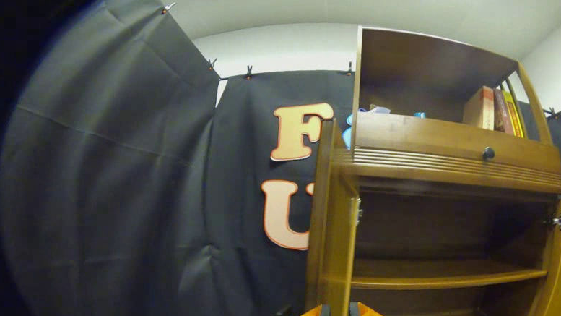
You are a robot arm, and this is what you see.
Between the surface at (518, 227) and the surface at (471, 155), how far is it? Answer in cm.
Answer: About 39.1 centimeters apart.
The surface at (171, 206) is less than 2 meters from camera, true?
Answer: Yes.
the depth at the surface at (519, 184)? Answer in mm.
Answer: Maybe 284 millimeters.
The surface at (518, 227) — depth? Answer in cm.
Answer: Somewhere near 37.7 centimeters.
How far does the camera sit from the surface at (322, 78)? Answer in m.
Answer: It's 1.160 meters away.
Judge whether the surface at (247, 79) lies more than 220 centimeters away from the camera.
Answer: No.
